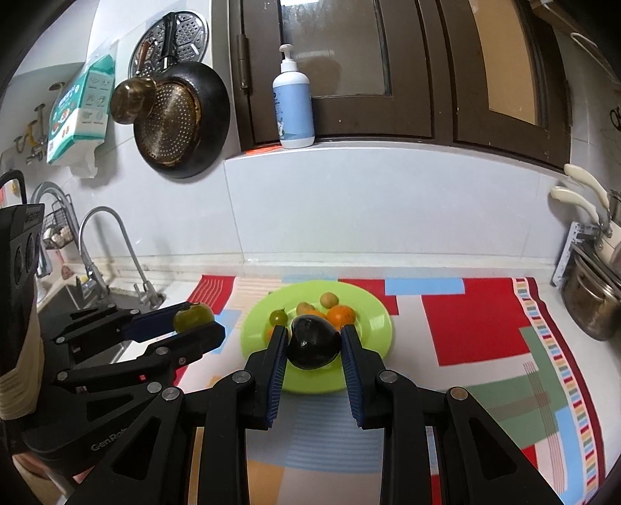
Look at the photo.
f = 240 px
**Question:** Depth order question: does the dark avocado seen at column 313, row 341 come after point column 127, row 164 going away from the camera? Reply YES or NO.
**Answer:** NO.

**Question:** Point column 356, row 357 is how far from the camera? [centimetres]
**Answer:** 9.5 centimetres.

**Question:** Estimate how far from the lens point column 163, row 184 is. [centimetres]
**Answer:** 40.1 centimetres.

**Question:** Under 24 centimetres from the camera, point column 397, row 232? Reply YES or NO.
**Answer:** NO.

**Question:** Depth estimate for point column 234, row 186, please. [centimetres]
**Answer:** 38.8 centimetres.

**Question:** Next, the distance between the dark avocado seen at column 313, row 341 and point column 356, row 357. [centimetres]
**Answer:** 2.4 centimetres.

